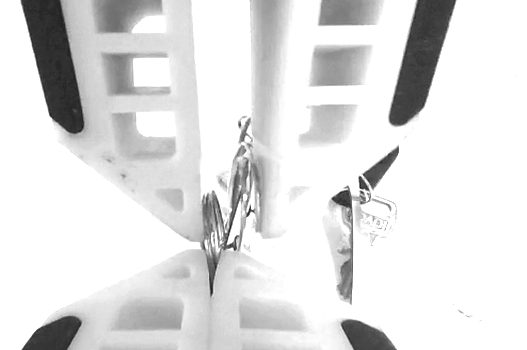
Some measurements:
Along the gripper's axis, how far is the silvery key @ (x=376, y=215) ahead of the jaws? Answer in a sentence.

The silvery key @ (x=376, y=215) is 0.096 m ahead.

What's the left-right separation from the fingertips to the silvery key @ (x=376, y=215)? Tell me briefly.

Should be 0.081 m to the right.

